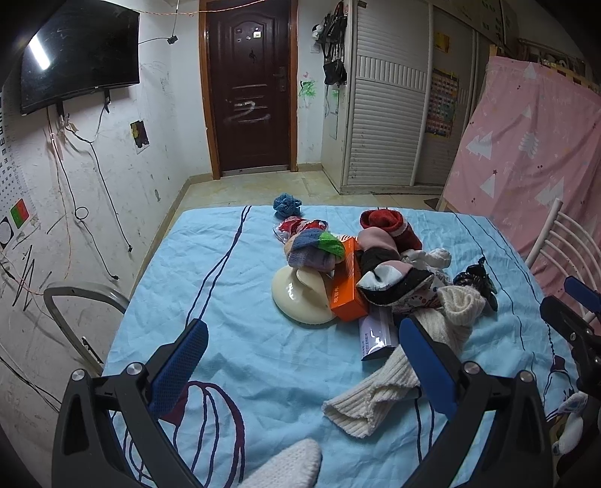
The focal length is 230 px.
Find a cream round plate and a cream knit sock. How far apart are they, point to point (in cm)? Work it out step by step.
Cream round plate: at (297, 297), depth: about 20.9 cm
Cream knit sock: at (390, 379), depth: about 12.9 cm
Offset across the image: about 7.7 cm
Depth offset = 20.9 - 12.9 = 8.0 cm
Total distance = sqrt(offset across the image^2 + depth offset^2) = sqrt(7.7^2 + 8.0^2) = 11.1 cm
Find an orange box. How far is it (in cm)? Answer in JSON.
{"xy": [348, 285], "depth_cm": 19.8}
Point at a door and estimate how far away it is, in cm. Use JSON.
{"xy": [252, 90], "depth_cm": 177.9}
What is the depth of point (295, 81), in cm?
173.6
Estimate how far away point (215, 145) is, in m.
2.030
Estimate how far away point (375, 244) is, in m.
0.207
